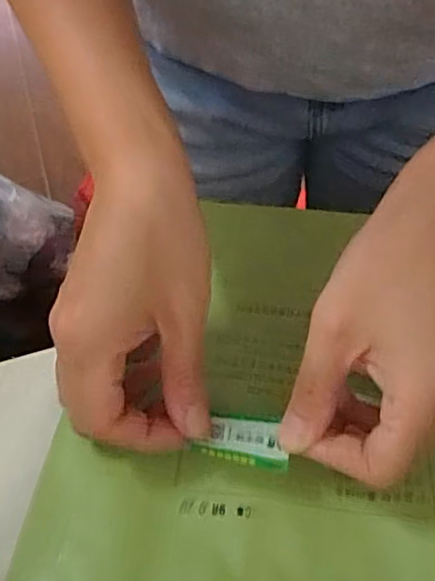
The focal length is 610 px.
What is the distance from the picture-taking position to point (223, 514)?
0.265 metres

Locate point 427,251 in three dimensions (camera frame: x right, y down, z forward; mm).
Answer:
(80, -17, 235)

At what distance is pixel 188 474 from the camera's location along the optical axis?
0.911 ft

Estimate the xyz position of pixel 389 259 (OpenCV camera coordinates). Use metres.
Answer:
(0.067, -0.014, 0.240)

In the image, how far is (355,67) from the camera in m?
0.343

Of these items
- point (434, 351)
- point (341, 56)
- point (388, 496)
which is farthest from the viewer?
point (341, 56)

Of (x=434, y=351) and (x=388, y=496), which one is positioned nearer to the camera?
(x=434, y=351)

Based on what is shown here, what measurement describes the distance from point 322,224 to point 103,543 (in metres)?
0.231

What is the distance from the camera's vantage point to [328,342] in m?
0.251

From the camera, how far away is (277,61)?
13.62 inches

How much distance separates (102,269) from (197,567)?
121 millimetres

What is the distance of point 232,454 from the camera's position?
0.859 ft

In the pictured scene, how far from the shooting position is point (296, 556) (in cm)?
25.4

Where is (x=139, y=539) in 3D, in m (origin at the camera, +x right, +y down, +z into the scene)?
(-0.032, 0.097, 0.254)

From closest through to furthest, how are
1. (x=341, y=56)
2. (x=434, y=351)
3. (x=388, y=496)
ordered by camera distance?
(x=434, y=351) < (x=388, y=496) < (x=341, y=56)

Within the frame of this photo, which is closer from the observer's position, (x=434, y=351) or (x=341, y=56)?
(x=434, y=351)

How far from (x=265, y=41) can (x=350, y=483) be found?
238mm

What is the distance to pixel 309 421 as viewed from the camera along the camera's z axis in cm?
25.7

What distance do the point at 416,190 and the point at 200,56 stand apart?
19.3cm

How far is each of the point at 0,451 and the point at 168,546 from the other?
0.324ft

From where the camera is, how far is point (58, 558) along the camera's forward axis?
0.806 ft

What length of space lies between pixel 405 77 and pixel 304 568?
0.903 feet
